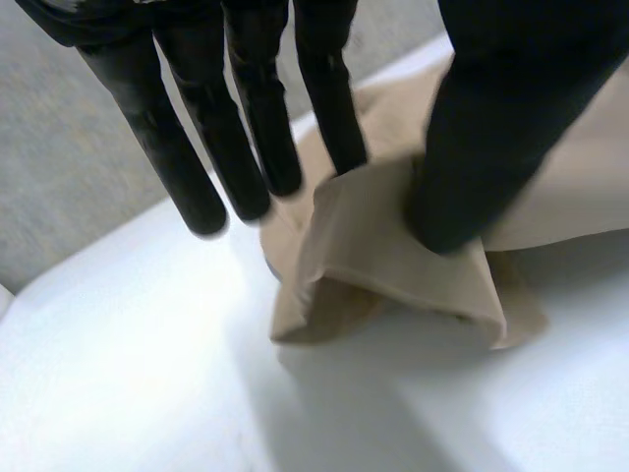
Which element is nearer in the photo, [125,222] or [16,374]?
[16,374]

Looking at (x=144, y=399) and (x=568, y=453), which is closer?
(x=568, y=453)

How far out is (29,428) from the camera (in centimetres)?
33.2

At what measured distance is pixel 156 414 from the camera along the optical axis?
27.8 cm

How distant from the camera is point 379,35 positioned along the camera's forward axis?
76.6 centimetres

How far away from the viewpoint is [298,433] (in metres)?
0.221

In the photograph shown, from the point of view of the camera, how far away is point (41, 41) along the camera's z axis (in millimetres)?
565

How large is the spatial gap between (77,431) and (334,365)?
0.220 metres

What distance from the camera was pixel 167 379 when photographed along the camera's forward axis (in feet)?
0.994

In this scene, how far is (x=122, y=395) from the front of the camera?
311 mm

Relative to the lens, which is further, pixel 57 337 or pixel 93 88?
pixel 93 88

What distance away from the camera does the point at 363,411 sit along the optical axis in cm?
21.5

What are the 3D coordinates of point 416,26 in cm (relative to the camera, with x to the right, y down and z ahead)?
(20.7, -43.9, 78.8)

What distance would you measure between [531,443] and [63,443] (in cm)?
32.4

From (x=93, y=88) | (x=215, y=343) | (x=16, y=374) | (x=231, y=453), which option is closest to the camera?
(x=231, y=453)

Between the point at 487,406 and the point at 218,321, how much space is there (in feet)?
0.726

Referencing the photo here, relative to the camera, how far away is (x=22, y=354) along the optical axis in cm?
45.6

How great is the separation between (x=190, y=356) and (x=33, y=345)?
0.283 m

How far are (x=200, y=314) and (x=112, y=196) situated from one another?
440 millimetres

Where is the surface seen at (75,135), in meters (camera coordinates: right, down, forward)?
(-0.392, -0.170, 0.624)

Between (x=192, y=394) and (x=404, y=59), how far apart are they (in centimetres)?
75.7

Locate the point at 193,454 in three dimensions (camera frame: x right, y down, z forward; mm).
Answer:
(-76, 134, 237)

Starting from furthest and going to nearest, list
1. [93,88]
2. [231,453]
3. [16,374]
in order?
[93,88], [16,374], [231,453]
